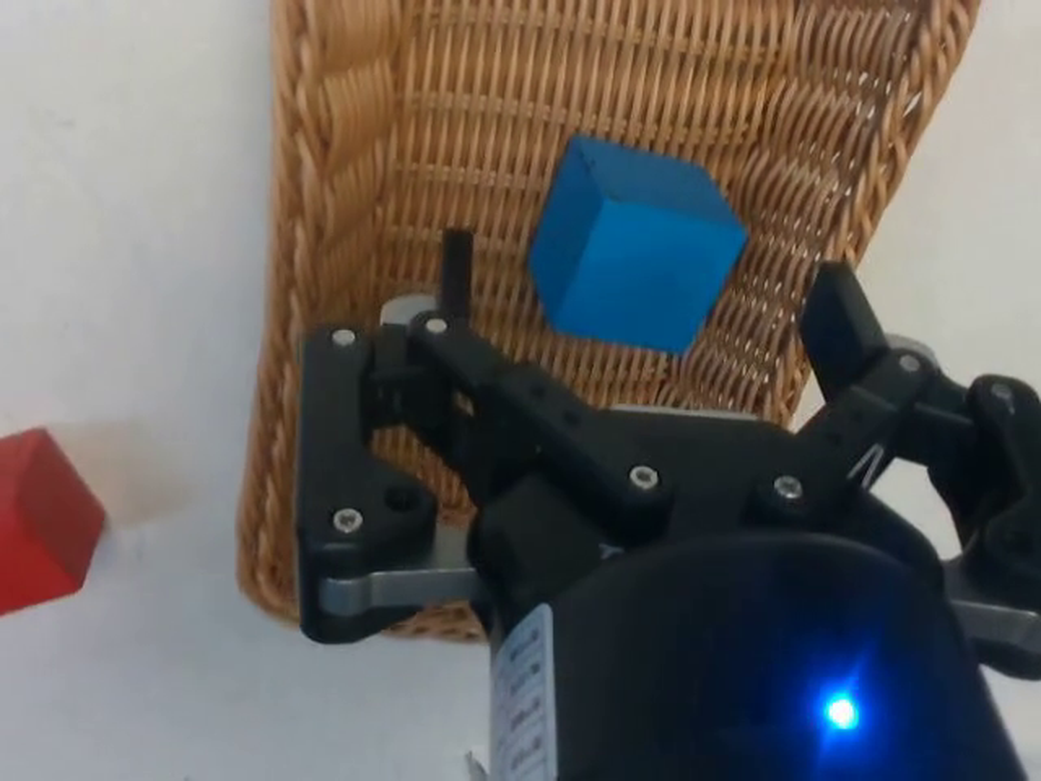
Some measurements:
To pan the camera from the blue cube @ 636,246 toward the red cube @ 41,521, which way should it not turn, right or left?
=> right
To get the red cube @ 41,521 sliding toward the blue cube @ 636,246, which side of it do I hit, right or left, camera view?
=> left
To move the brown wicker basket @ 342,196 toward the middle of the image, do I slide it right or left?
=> right
